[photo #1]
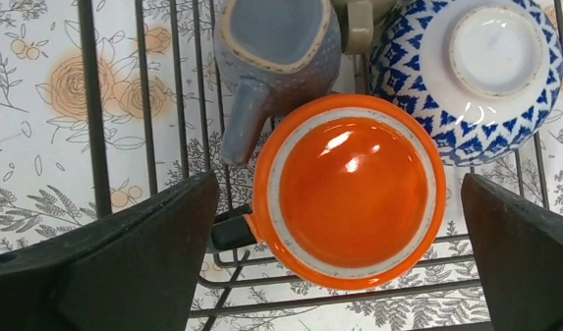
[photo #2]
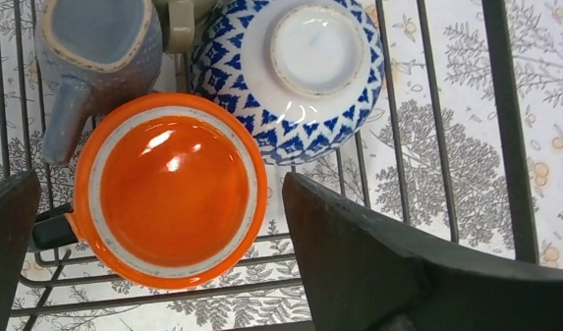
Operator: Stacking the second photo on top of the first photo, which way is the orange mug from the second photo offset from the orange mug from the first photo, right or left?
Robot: Left
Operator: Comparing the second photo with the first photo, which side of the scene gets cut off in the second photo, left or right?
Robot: Left
